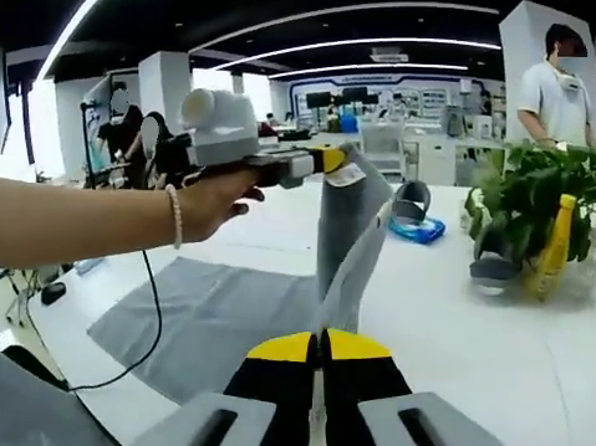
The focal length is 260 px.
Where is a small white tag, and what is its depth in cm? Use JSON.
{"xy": [349, 175], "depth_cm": 30.8}
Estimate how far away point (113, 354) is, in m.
0.32
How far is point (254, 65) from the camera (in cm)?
579.1
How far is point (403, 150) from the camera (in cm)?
262.2
